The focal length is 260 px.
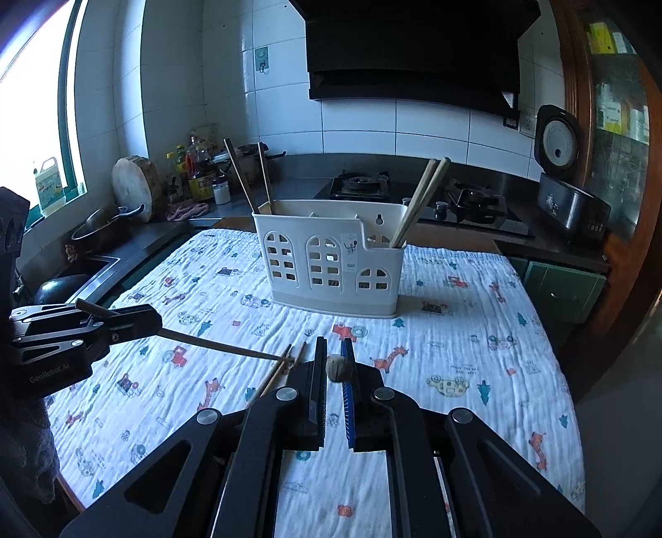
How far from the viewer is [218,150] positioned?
1.13 metres

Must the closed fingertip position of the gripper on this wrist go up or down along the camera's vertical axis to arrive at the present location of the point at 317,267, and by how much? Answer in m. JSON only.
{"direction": "up", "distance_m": 0.055}

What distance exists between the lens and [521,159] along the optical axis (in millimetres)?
818

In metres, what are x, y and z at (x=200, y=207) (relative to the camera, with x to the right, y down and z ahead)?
(-0.469, -0.269, 0.817)

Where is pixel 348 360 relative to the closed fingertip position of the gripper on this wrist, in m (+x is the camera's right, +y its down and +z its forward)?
(0.007, -0.004, -0.027)

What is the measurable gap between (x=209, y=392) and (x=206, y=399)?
0.036 ft

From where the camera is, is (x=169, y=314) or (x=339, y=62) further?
(x=339, y=62)

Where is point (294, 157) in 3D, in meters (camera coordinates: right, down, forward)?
(-0.167, -0.586, 1.094)

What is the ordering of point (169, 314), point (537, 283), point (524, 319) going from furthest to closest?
point (537, 283), point (169, 314), point (524, 319)

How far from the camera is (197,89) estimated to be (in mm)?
914

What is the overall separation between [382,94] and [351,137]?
25.2 centimetres

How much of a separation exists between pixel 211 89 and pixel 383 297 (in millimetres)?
1400

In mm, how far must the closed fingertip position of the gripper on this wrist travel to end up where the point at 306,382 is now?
42

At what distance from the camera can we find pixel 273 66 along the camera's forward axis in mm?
849

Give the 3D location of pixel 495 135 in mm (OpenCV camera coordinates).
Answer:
(723, -639, 806)

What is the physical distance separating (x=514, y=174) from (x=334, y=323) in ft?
3.74

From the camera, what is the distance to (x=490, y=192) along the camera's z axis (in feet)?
2.56

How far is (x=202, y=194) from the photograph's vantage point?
2.938ft

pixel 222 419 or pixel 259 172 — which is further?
pixel 259 172

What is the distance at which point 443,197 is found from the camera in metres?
0.88

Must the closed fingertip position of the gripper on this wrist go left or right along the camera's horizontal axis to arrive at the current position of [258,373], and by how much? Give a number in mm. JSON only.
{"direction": "left", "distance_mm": 84}

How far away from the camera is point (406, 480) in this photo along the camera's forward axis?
0.04 meters

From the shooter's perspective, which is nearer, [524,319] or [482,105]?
[524,319]

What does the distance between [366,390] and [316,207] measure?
29.4 centimetres

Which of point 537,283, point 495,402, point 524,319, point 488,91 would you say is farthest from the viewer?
point 488,91

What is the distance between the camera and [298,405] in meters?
0.08

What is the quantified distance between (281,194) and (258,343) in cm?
74.4
